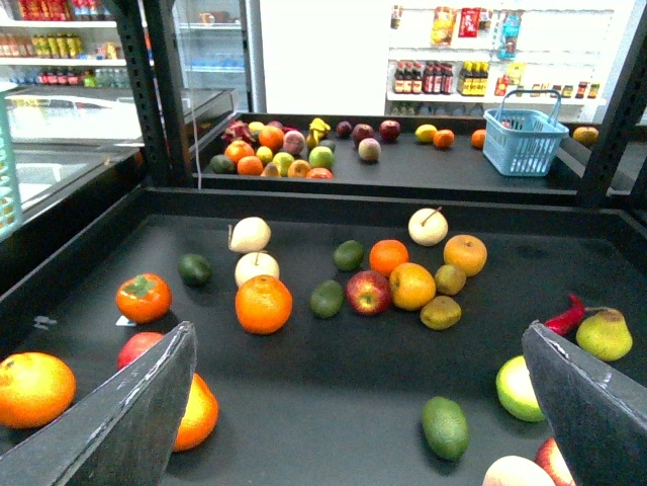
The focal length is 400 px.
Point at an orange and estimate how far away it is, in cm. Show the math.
Position in the image: (264, 301)
Opposite edges: (263, 274), (263, 333)
Span in the image = 333 - 274 = 59 px
True span: about 10.0 cm
Depth = focal length * true span / span in the image = 400 * 10.0 / 59 = 67.8 cm
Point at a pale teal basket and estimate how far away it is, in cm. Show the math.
Position in the image: (522, 137)
Opposite edges: (486, 133), (567, 133)
Span in the image = 567 - 486 = 81 px
True span: about 28.6 cm
Depth = focal length * true span / span in the image = 400 * 28.6 / 81 = 141.2 cm
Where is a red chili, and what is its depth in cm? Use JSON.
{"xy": [569, 319], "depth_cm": 69.6}
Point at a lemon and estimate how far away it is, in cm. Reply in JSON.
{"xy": [426, 132], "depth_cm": 178.0}
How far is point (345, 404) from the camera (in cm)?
58.3
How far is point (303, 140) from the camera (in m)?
1.677
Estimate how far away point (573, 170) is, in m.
1.260
